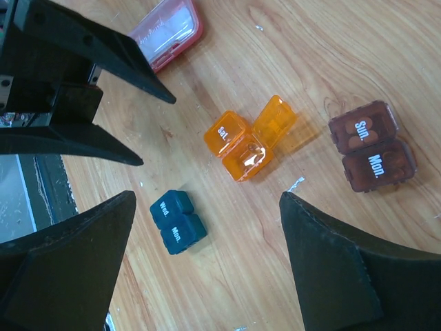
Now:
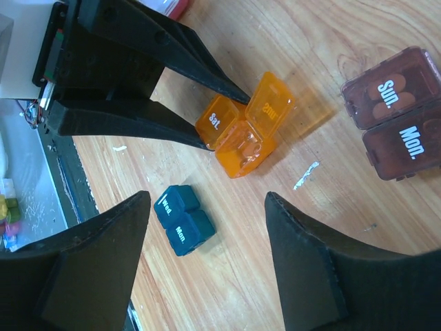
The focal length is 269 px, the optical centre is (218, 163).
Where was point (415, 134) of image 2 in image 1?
[378, 160]
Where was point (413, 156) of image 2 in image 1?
[376, 176]
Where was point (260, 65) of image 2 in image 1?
[261, 96]
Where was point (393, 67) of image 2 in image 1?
[365, 112]
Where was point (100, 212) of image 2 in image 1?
[79, 212]
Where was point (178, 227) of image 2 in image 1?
[175, 228]
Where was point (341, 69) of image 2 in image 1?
[326, 108]
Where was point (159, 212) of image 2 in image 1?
[155, 213]
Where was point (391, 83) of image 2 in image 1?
[364, 123]
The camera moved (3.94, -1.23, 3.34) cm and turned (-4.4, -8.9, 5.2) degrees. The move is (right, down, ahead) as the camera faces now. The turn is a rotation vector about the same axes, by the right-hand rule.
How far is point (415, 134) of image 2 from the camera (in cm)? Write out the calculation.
Match in image 1: (378, 160)
Lens distortion: small
With the camera's turn undone = (378, 160) rotated by (4.4, 8.9, -5.2) degrees = (440, 119)
Shift in x = 440 − 415 = 25 px
Pixels from centre = 440 − 218 = 222 px
Depth = (focal length × move right − pixels from centre × move ahead) / shift = (269 × 3.94 − 222 × 3.34) / 25 = (1059.86 − 741.48) / 25 = 318.38 / 25 = 12.7 cm
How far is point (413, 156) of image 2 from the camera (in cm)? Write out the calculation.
Match in image 1: (376, 176)
Lens distortion: small
With the camera's turn undone = (376, 176) rotated by (4.4, 8.9, -5.2) degrees = (438, 138)
Shift in x = 438 − 413 = 25 px
Pixels from centre = 438 − 218 = 220 px
Depth = (focal length × move right − pixels from centre × move ahead) / shift = (269 × 3.94 − 220 × 3.34) / 25 = (1059.86 − 734.8) / 25 = 325.06 / 25 = 13.0 cm
